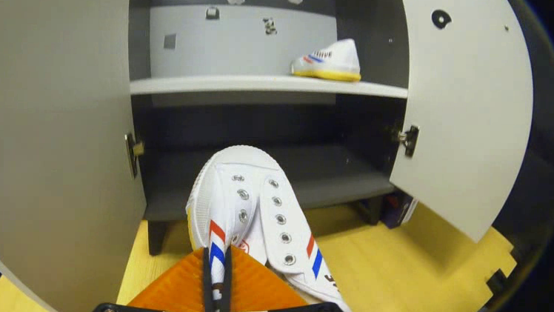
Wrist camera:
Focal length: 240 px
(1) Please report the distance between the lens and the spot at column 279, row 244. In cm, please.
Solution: 14.9 cm
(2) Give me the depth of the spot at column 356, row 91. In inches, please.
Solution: 12.8 in
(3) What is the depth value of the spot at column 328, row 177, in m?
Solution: 0.426 m
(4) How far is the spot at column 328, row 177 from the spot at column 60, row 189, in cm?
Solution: 39.8 cm
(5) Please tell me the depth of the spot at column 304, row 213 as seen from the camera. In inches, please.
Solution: 19.9 in
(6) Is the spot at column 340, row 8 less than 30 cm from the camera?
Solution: no
